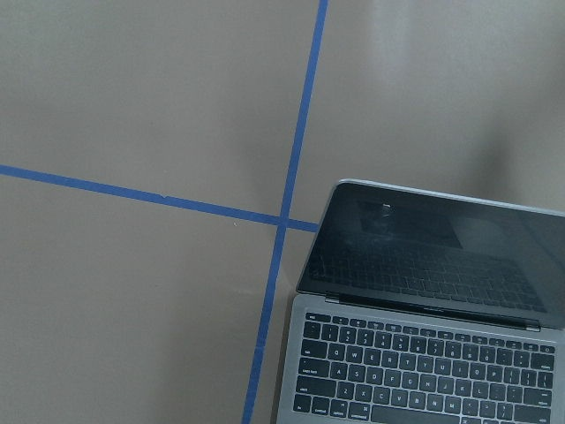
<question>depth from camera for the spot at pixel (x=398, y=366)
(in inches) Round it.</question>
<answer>17 inches.</answer>
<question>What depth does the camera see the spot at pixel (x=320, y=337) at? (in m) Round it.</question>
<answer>0.43 meters.</answer>
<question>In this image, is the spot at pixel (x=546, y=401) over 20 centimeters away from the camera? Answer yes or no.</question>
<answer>Yes.</answer>
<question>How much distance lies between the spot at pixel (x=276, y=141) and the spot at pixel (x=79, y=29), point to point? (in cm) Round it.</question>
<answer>26 centimeters.</answer>
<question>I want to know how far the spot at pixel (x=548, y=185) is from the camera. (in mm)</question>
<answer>471 millimeters.</answer>
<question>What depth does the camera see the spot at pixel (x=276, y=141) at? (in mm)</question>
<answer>462 millimeters.</answer>
